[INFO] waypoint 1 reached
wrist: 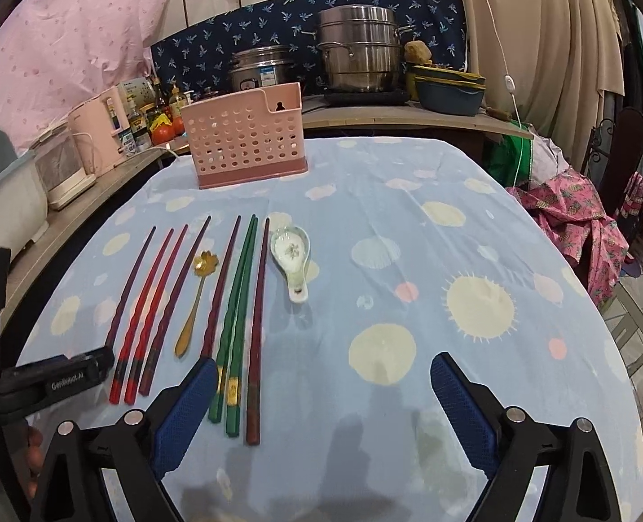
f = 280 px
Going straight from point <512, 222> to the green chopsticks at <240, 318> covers 32 cm.
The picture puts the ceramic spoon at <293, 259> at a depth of 26 cm.
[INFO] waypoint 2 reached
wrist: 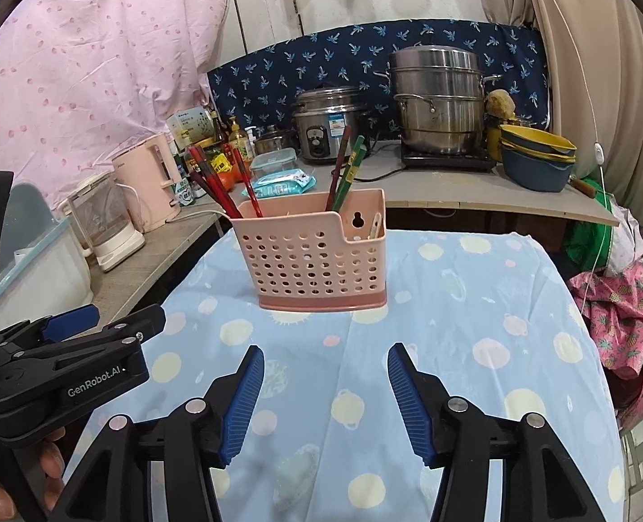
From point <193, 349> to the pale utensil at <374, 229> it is 30 cm.
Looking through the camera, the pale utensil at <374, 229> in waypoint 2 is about 36 cm away.
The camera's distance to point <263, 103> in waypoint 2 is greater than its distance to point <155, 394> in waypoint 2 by 80 cm.
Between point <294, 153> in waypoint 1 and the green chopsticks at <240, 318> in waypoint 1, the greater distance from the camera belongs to point <294, 153> in waypoint 1.
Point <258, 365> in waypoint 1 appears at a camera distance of 18 cm.
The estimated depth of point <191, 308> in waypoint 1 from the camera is 22 cm.
